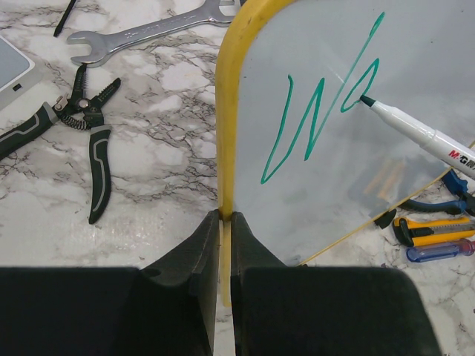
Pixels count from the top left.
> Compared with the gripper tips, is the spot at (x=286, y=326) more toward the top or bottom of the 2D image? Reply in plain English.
The spot at (x=286, y=326) is closer to the bottom edge than the gripper tips.
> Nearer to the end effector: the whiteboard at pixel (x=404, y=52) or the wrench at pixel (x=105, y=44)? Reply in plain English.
The whiteboard — that one's closer.
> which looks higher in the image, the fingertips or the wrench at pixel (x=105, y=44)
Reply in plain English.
The wrench at pixel (x=105, y=44) is higher in the image.
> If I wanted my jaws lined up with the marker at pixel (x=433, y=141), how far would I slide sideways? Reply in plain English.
I'd say 93 millimeters right.
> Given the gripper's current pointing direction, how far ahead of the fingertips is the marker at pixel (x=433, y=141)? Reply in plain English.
About 14 millimeters, forward only.
